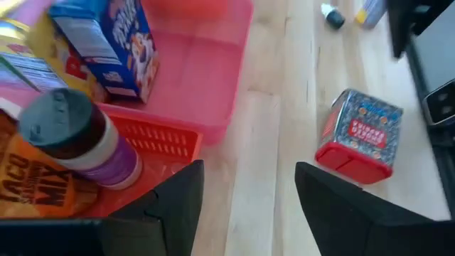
Q: sideways + vertical offset from gripper axis to the grey-capped jar seen at (78, 139)
A: 4.1 in left, 0.0 in up.
Q: How far forward, along the gripper's axis, is the grey-capped jar seen at (78, 139) from the tips of the jaws?
A: About 1.4 in.
Q: Give the along-axis distance from the fingertip plane to the taco mix packet seen at (35, 180).
A: About 2.2 in.
Q: distance left right from fingers to the taco mix packet seen at (35, 180)?
A: 6.3 in left.
Q: Operator here: in the gripper camera, should I jog up or down to aim at the taco mix packet seen at (35, 180)?
A: Down.
